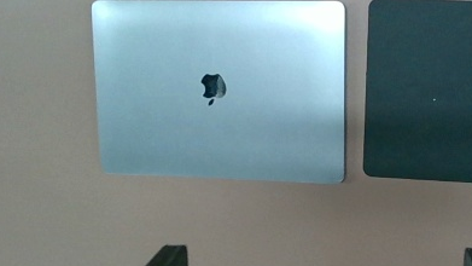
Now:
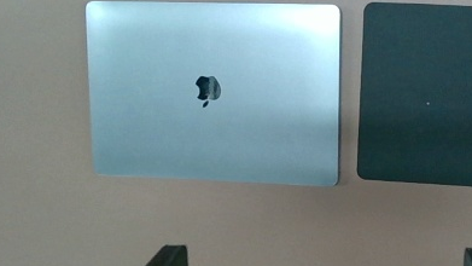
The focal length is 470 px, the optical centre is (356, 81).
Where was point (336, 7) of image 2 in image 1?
[340, 4]
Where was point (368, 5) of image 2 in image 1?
[373, 1]
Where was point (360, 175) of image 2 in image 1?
[366, 173]
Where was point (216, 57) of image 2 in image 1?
[222, 55]
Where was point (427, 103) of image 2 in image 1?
[434, 99]
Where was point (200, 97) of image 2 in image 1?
[206, 95]
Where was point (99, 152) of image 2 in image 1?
[106, 151]
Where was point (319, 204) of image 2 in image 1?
[325, 202]
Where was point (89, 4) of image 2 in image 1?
[95, 3]
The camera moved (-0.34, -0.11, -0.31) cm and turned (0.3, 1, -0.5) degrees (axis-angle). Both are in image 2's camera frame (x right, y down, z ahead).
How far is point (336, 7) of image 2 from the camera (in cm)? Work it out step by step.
Same point in image 1: (340, 4)
Lens distortion: small
Without the rotation = (340, 4) rotated by (-0.3, -1, 0.5) degrees = (332, 6)
Disparity in x = 332 - 336 = -4 px, too small to triangulate
Depth by eye ≈ 52.4 cm
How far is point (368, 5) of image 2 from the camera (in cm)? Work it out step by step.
Same point in image 1: (373, 1)
Lens distortion: small
Without the rotation = (373, 1) rotated by (-0.3, -1, 0.5) degrees = (365, 4)
Disparity in x = 365 - 368 = -3 px, too small to triangulate
Depth by eye ≈ 52.9 cm
